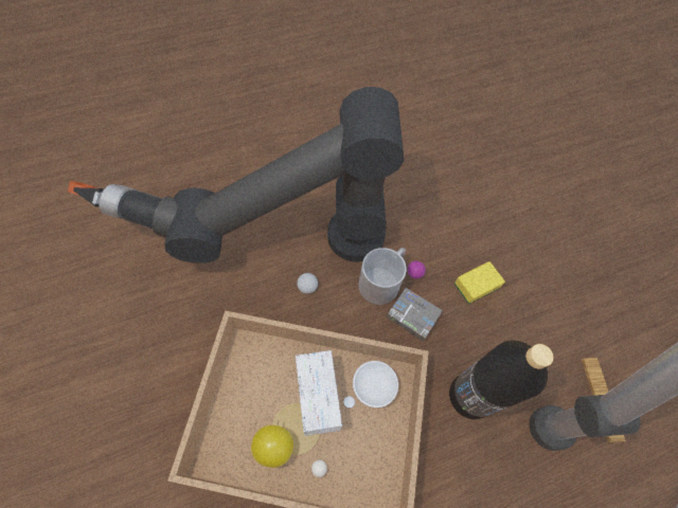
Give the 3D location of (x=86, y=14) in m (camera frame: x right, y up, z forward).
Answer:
(-0.795, 0.755, 1.366)

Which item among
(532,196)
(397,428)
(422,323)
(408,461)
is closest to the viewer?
(408,461)

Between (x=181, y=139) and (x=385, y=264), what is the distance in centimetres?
63.7

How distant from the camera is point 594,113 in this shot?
4.097 ft

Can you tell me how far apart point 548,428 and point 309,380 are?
447mm

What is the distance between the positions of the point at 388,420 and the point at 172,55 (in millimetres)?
1180

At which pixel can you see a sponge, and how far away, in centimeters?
(479,283), 94.2 centimeters

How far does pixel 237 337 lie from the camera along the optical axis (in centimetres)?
89.7

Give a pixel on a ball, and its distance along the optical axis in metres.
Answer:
(307, 283), 0.917 metres

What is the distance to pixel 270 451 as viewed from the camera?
73.1 cm

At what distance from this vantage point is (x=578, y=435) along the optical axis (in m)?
0.73

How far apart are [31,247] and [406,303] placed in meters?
0.85

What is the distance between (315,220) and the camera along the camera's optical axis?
3.416 feet

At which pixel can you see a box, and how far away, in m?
[414,314], 0.911 m

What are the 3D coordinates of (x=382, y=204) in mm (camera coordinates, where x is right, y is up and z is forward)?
(89, 100, 877)

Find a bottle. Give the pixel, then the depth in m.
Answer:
(501, 379), 0.639 m

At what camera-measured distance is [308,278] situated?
0.92 metres

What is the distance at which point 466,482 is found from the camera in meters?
0.79

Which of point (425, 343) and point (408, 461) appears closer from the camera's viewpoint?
point (408, 461)

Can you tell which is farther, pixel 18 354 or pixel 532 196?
pixel 532 196

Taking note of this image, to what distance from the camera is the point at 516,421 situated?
844mm
